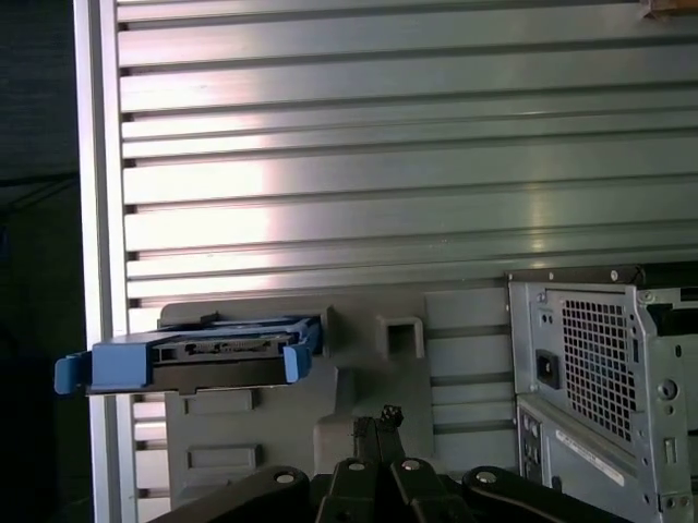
<question>Work out how far pixel (361,464) is from the camera's viewpoint. Give it in centimeters. Roughly is fine.</question>
<answer>Its depth is about 11 centimeters.</answer>
<question>Say the depth of the disk at (202,353). Give it in centimeters. Roughly is fine.</question>
<answer>Around 21 centimeters.</answer>
<question>In this picture, how far from the camera is pixel (168,130) (centimeters)? Roughly is fine.</question>
<answer>About 36 centimeters.</answer>
<question>Now determine: pixel (203,117) or pixel (57,357), which is farther from the camera?</question>
<answer>Pixel (57,357), by depth.</answer>
<question>Which of these is closer to the viewer: pixel (170,109) or pixel (568,486)?</question>
<answer>pixel (568,486)</answer>
<question>Quick one: depth of pixel (377,462) (centimeters)? Roughly is fine.</question>
<answer>Depth: 12 centimeters.</answer>
